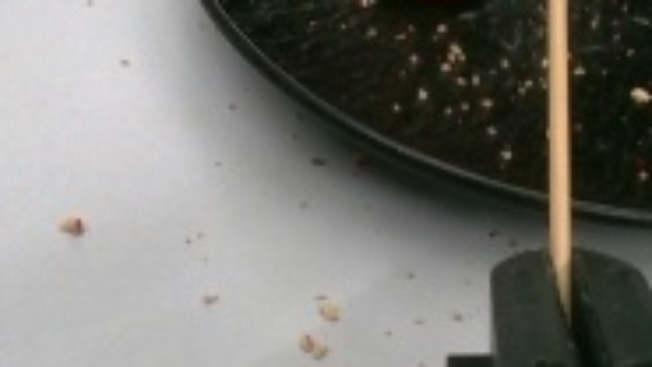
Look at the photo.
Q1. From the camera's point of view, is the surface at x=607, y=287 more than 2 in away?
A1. Yes

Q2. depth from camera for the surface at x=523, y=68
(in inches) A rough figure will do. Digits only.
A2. 7

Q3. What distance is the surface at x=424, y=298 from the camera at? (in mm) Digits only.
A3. 149

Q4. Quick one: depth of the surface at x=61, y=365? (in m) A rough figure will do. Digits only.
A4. 0.14

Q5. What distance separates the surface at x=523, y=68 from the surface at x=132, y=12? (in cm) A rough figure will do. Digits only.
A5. 10

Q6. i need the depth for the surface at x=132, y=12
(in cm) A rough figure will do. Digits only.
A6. 21

